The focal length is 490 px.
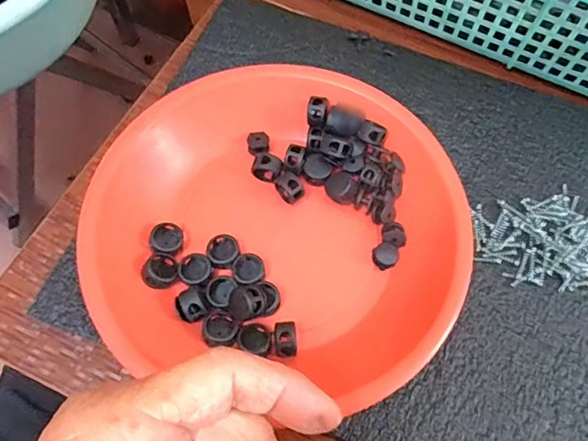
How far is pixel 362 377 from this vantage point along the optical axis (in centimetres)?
23.0

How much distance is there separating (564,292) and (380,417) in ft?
0.411

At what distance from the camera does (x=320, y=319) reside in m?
0.263

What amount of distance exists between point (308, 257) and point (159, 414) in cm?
14.5

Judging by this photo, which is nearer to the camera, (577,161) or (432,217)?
(432,217)

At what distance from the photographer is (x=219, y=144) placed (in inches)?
11.60

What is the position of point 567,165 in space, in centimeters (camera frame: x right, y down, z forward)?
(17.2, -3.4, 30.1)

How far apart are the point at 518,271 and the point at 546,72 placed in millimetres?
143

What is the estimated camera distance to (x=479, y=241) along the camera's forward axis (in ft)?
0.911

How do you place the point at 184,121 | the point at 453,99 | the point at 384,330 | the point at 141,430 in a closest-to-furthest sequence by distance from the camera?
1. the point at 141,430
2. the point at 384,330
3. the point at 184,121
4. the point at 453,99

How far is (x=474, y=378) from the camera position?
0.824 ft

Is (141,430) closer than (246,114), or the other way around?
(141,430)

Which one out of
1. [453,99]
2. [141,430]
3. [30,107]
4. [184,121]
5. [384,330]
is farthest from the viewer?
[30,107]

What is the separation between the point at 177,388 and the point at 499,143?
0.814ft

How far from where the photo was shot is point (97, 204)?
0.864 feet

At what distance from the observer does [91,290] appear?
0.243 metres

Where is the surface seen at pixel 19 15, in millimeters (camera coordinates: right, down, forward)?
(-153, -115, 287)

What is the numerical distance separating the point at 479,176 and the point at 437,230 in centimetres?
6.1

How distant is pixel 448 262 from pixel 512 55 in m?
0.164

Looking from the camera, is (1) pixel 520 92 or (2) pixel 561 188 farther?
(1) pixel 520 92

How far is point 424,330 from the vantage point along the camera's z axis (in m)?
0.237

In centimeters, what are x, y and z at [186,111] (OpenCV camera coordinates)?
(-6.2, -6.3, 29.0)

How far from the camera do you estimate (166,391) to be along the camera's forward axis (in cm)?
15.0
